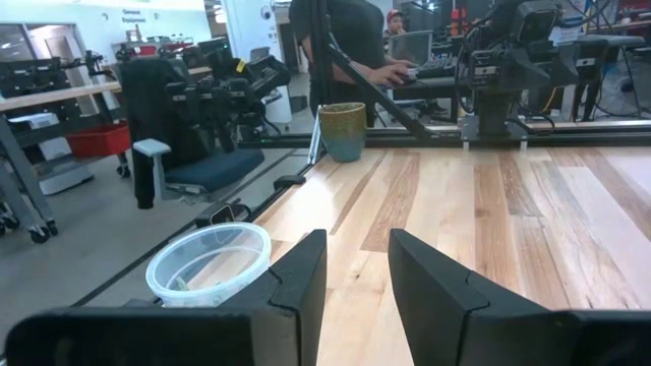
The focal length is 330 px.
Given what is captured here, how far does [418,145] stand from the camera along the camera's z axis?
0.750 metres

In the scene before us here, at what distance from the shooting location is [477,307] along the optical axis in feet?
0.189

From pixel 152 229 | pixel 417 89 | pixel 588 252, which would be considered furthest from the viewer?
pixel 152 229

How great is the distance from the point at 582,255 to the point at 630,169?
28.9cm

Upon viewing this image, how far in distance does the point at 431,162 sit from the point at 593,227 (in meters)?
0.302

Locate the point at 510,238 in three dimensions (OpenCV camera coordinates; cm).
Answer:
(22.2, 6.5, 39.6)

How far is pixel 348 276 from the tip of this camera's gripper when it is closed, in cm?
27.7

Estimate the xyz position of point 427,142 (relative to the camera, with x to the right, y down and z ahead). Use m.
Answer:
(0.228, -0.094, 0.743)

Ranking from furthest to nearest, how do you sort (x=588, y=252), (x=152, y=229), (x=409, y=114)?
(x=152, y=229)
(x=409, y=114)
(x=588, y=252)

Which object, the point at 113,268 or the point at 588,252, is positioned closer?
the point at 588,252

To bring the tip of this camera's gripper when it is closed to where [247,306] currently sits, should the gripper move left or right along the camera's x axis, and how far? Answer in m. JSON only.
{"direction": "left", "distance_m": 0.025}

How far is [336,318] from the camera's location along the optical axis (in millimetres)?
316

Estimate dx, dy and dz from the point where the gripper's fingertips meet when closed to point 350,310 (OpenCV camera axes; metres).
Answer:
(0.013, 0.105, 0.215)

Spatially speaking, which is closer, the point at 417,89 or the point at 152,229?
the point at 417,89

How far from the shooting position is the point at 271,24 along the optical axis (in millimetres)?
4258

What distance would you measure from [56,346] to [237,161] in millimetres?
1854

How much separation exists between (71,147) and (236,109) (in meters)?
3.334

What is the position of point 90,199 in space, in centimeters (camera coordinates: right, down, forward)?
(-225.4, 14.6, 312.4)

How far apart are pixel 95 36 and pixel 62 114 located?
1.633 m

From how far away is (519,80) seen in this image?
1.574 ft

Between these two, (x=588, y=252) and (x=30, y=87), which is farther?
(x=30, y=87)

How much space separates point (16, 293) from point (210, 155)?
135.6 centimetres

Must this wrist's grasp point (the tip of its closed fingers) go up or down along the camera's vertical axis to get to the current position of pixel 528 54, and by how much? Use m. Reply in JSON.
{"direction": "up", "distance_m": 0.214}

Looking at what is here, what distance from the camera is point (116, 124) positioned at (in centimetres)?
332.3

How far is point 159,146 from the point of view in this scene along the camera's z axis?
5.071 feet

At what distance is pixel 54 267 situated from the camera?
2.082 meters

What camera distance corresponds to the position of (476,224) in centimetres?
43.5
